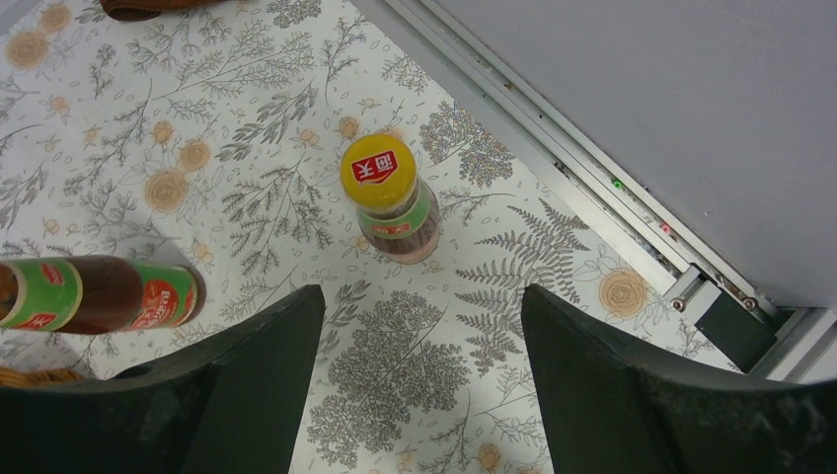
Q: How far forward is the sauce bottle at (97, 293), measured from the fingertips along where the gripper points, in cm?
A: roughly 6 cm
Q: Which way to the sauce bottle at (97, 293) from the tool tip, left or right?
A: left
